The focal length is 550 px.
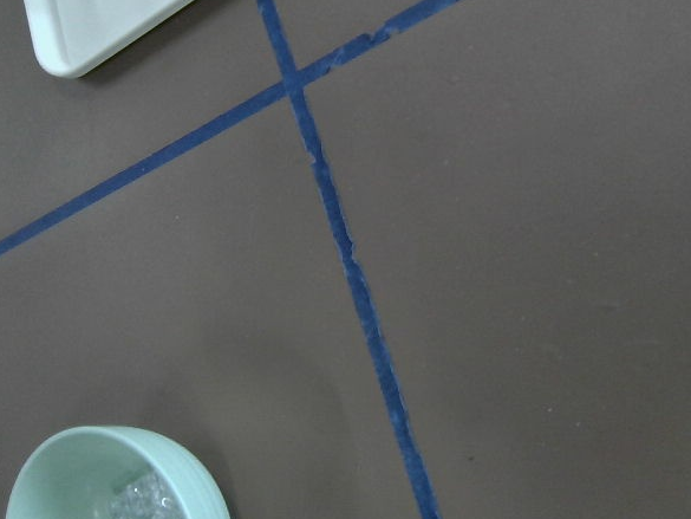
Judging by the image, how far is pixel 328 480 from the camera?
0.926 ft

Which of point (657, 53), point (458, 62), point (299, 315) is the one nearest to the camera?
point (657, 53)

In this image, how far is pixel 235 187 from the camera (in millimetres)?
316

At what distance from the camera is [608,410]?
0.23m

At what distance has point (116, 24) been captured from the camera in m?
0.36

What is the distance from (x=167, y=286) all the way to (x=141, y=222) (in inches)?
1.79

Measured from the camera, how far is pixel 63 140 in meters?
0.38

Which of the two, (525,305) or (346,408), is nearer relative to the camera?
(525,305)

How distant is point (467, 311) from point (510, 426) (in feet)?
0.18

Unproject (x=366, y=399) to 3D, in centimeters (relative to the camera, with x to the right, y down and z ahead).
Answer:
(1.1, 7.0, 27.6)

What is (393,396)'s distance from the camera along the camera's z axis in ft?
0.89

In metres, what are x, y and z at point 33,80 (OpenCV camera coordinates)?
(-0.223, -0.128, 0.393)

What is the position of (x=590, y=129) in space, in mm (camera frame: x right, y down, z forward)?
(108, -57, 239)

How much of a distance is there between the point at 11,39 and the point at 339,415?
1.204ft

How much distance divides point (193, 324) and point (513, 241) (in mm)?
188

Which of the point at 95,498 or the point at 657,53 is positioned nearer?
the point at 657,53

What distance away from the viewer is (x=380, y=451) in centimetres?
27.1

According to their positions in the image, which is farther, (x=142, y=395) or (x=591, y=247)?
(x=142, y=395)

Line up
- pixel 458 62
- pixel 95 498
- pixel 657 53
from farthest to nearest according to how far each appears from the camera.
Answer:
pixel 95 498, pixel 458 62, pixel 657 53

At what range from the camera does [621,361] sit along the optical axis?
230mm

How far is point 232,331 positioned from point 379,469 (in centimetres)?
11.1

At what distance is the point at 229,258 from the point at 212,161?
0.06m

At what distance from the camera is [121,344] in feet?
1.14
